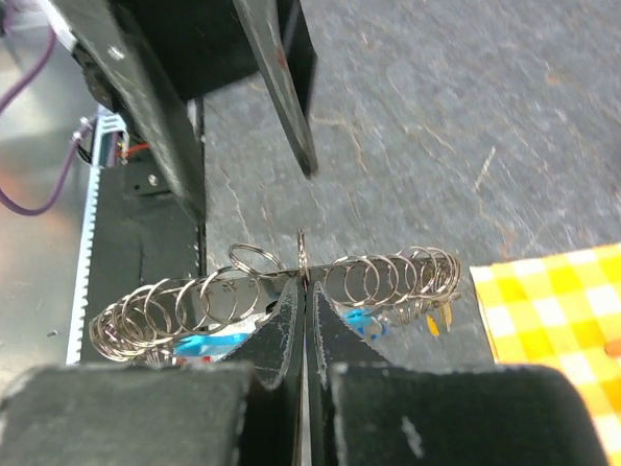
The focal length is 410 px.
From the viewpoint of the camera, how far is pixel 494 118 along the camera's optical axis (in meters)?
0.479

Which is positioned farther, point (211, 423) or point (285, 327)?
point (285, 327)

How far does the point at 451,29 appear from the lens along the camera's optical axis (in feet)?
1.826

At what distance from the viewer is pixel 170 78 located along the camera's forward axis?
0.566ft

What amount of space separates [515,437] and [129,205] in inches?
18.85

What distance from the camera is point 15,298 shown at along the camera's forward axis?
41.5cm

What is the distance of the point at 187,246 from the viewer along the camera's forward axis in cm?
42.9

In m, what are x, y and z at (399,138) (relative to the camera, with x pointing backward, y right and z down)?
(-0.475, 0.104, -0.110)

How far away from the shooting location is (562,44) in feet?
1.731

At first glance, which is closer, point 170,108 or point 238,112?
point 170,108

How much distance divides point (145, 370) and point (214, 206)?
0.429 metres

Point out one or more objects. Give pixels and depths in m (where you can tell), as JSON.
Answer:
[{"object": "yellow tag", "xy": [433, 323], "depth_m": 0.373}, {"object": "keyring", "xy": [392, 281]}]

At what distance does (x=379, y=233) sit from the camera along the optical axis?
0.420 m

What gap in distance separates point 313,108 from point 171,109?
39.2 cm

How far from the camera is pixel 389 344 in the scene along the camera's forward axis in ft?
1.206

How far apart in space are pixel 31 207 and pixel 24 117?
0.154 meters

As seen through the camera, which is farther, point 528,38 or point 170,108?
point 528,38

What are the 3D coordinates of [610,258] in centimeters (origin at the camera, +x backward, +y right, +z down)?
(-38.4, 28.6, 2.4)
